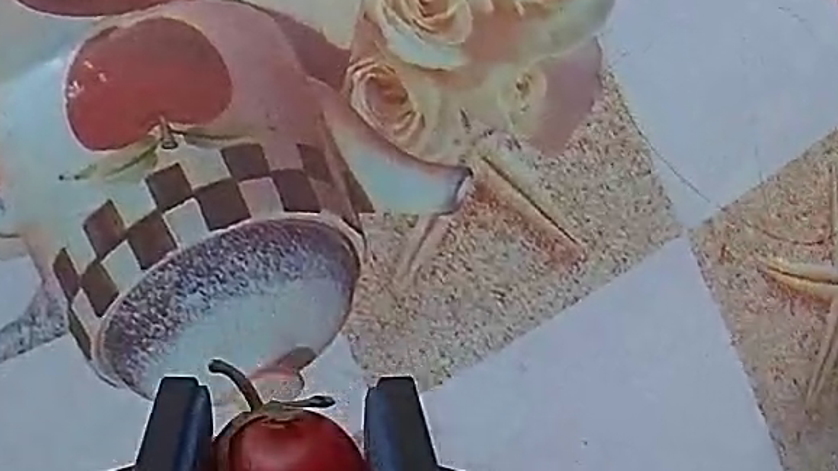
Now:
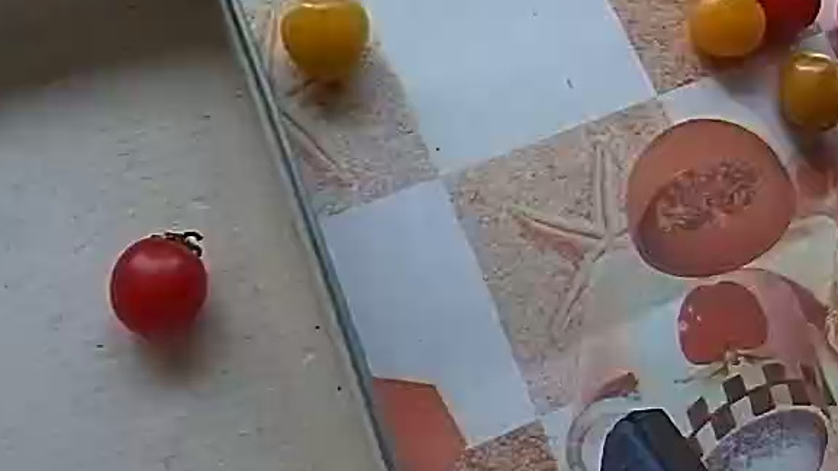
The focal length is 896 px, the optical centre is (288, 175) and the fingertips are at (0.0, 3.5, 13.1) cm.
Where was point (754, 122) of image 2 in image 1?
out of view
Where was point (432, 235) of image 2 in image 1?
out of view
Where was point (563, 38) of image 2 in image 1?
out of view
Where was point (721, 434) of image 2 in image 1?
[148, 260]
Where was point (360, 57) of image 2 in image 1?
out of view
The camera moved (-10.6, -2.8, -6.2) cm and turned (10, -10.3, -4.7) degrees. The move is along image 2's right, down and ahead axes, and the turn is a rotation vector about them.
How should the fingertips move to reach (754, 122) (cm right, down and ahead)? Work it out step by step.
Same point in image 1: out of view, so can't triangulate
Depth by eye ≈ 22.2 cm
Right of the camera ≈ 12.8 cm
Down from the camera ≈ -1.5 cm
From the fingertips = (right, down, depth) - fingertips = (12.8, -1.5, 22.2) - (0.0, 3.5, 13.1) = (12.8, -5.0, 9.1) cm
Would closing now pinch that exact spot? no
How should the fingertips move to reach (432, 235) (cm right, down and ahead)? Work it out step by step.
Same point in image 1: out of view, so can't triangulate
Depth by eye ≈ 21.3 cm
Right of the camera = (x - centre x) · depth / focal length = (432 - 288) · 21.3 / 896 = 3.4 cm
Down from the camera = (y - centre y) · depth / focal length = (235 - 175) · 21.3 / 896 = 1.4 cm
From the fingertips = (right, down, depth) - fingertips = (3.4, 1.4, 21.3) - (0.0, 3.5, 13.1) = (3.4, -2.1, 8.2) cm
Would closing now pinch that exact spot? no
